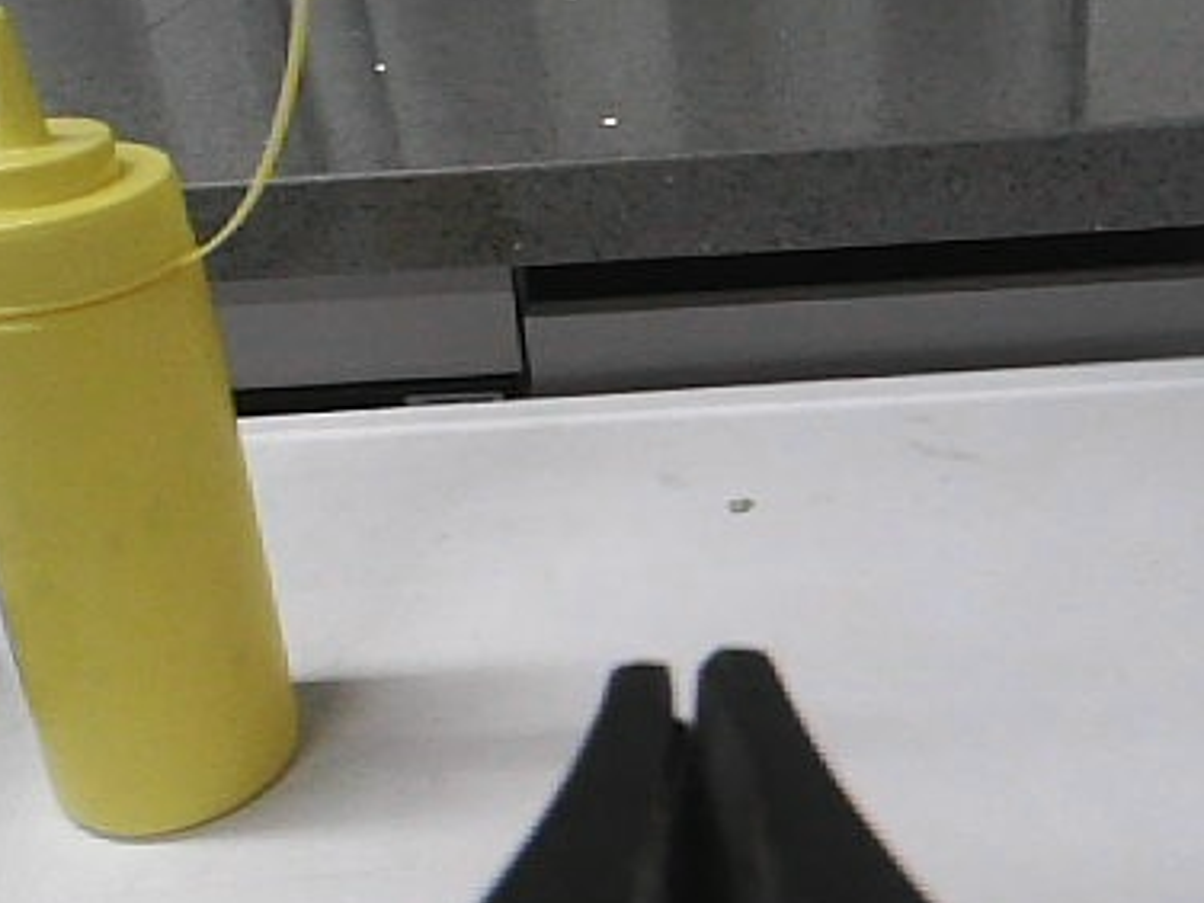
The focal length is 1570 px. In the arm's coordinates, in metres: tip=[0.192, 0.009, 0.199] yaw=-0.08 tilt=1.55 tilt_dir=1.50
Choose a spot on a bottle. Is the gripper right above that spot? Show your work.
Bottle: at (97, 497)
Where the gripper would land: below the picture
Offset right in the picture ≈ -0.147 m
Offset up in the picture ≈ 0.218 m
Picture right, in the arm's axes = (cos(yaw), sin(yaw)) = (cos(-0.08), sin(-0.08)) = (0.997, -0.080)
Picture up, in the arm's axes = (-sin(yaw), cos(yaw)) = (0.080, 0.997)
Move = offset right × picture right + offset up × picture up = -0.147 × (0.997, -0.080) + 0.218 × (0.080, 0.997) = (-0.129, 0.229) m
Target = tip + move = (0.192, 0.009) + (-0.129, 0.229) = (0.063, 0.238) m
Distance to move = √((-0.129)² + 0.229²) = 0.263 m
Lined up (within 0.02 m)? 0.263 ≥ 0.02, so no
